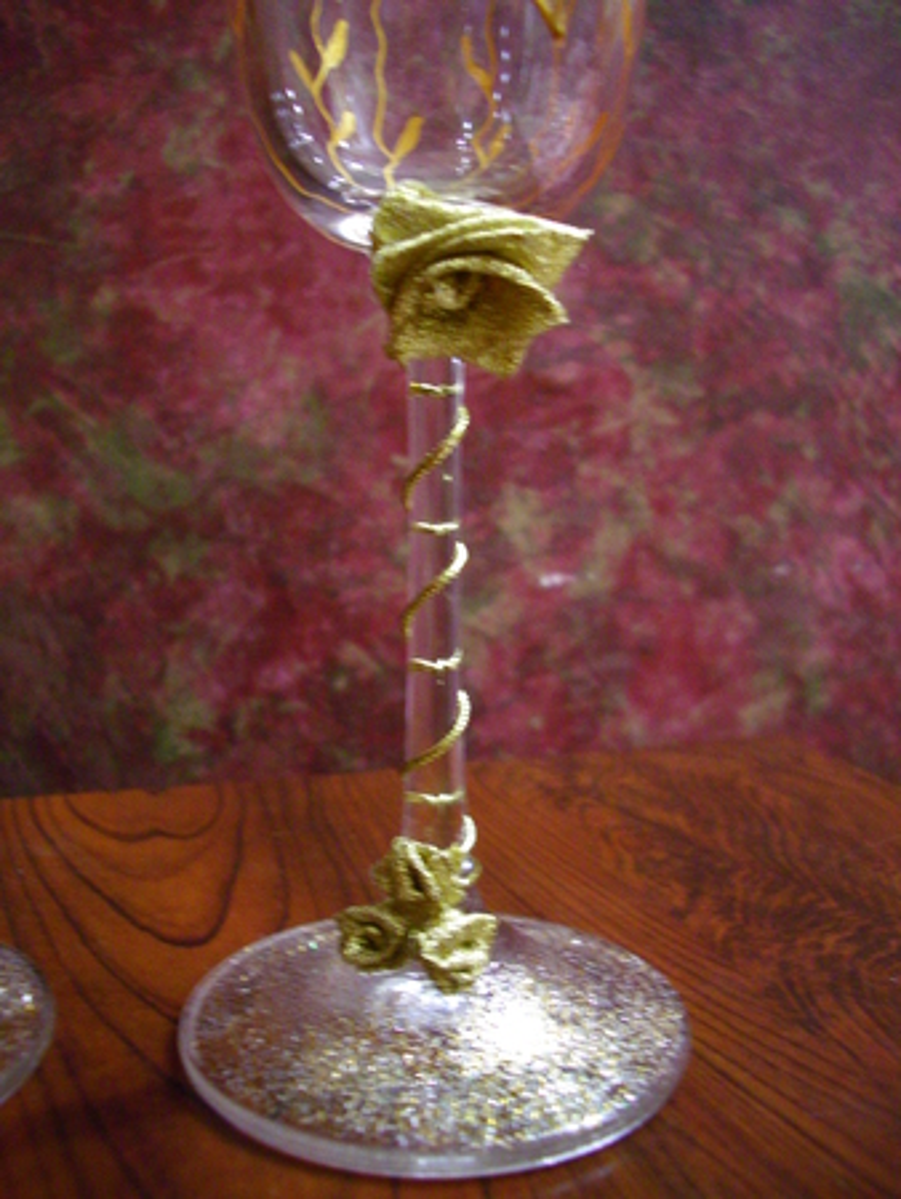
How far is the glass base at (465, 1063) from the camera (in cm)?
18.4
